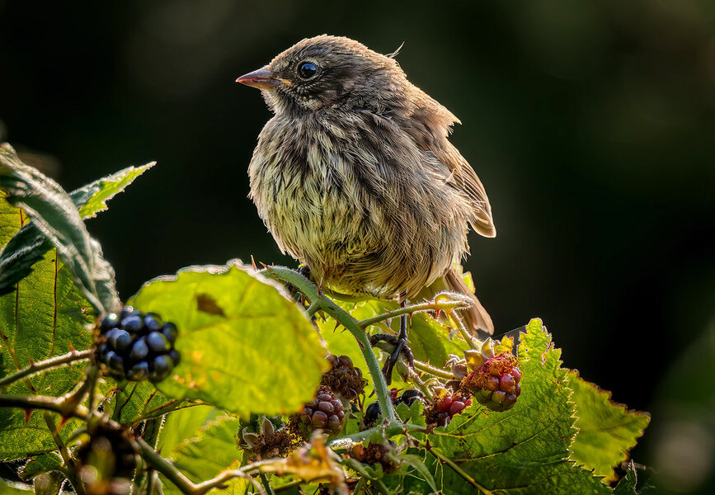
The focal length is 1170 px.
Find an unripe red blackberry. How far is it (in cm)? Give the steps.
Pixel: (496, 382)
Edge pixels: (477, 400), (518, 360)
Size in the image = √((518 − 477)² + (400 − 360)²) = 57 px
Real size ≈ 1.7 cm
Depth = focal length × real size ÷ size in the image = 1170 × 1.7 ÷ 57 = 34.9 cm
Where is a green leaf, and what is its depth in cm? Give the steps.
Pixel: (236, 340)
Edge pixels: (148, 282), (313, 393)
Size in the image = √((313 − 148)² + (393 − 282)²) = 199 px
Real size ≈ 4.7 cm
Depth = focal length × real size ÷ size in the image = 1170 × 4.7 ÷ 199 = 27.6 cm
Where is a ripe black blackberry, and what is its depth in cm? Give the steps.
Pixel: (137, 346)
Edge pixels: (100, 334), (180, 359)
Size in the image = √((180 − 100)² + (359 − 334)²) = 84 px
Real size ≈ 1.9 cm
Depth = focal length × real size ÷ size in the image = 1170 × 1.9 ÷ 84 = 26.5 cm
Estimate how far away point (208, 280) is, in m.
0.278
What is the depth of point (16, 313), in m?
0.320
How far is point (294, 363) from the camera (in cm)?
27.3
